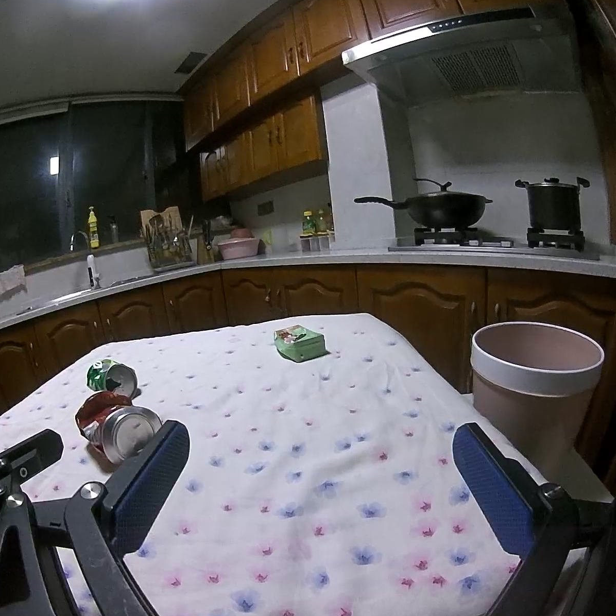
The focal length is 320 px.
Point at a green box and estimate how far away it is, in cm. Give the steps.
Pixel: (301, 343)
Edges: (276, 349), (324, 336)
Size in the image = √((324 − 276)² + (349 − 336)²) = 50 px
Physical size ≈ 7.7 cm
Depth = focal length × physical size ÷ size in the image = 320 × 7.7 ÷ 50 = 49.3 cm
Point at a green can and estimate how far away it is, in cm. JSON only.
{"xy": [112, 375], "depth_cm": 36.2}
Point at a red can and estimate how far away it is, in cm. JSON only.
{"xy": [119, 427], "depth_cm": 23.7}
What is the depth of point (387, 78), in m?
1.007
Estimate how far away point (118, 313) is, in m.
1.316
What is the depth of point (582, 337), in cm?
36.3
